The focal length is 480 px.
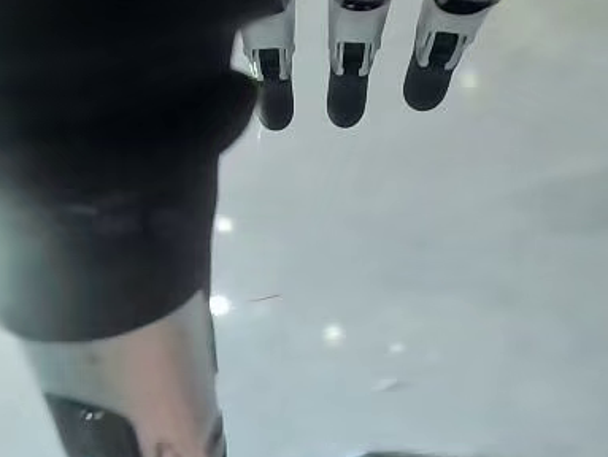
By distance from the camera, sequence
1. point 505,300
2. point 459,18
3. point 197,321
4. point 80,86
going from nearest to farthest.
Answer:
1. point 80,86
2. point 197,321
3. point 459,18
4. point 505,300

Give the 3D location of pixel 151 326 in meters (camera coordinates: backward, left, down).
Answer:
(-0.067, 0.022, 0.014)

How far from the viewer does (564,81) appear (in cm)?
21.8

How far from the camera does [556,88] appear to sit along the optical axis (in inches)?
8.60

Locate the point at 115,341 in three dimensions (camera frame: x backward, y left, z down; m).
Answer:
(-0.065, 0.026, 0.016)

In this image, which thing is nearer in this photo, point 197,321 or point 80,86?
point 80,86

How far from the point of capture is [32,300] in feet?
0.20

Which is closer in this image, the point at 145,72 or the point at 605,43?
the point at 145,72

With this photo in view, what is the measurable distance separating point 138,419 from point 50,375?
0.02 meters

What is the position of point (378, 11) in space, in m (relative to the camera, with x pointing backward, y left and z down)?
(-0.128, -0.020, -0.057)

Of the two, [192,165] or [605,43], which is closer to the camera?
[192,165]

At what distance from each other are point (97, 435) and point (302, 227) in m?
0.17

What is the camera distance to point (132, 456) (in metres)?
0.08

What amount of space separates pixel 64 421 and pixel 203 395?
2.4 centimetres

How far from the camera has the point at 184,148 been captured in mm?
59

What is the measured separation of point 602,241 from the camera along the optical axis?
0.19 m

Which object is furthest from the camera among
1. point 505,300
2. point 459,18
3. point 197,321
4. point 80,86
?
point 505,300

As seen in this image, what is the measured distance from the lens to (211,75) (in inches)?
2.33

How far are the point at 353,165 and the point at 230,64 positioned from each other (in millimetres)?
180

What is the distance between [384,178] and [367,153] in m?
0.02

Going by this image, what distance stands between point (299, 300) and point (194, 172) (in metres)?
0.17

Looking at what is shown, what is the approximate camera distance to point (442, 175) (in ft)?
0.73

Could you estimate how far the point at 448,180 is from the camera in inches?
8.67
